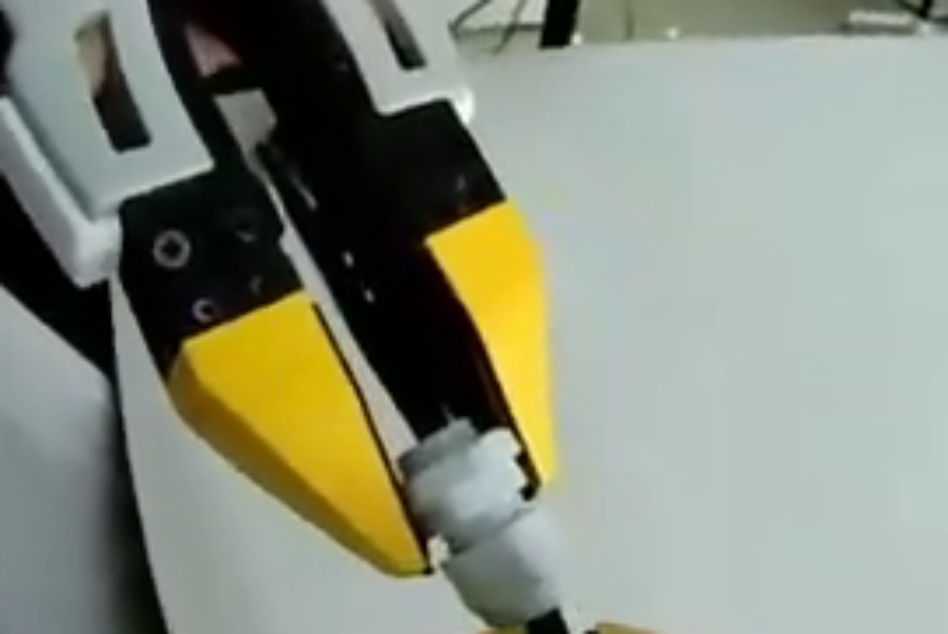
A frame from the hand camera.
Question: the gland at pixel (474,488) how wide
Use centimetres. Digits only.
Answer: 1.7

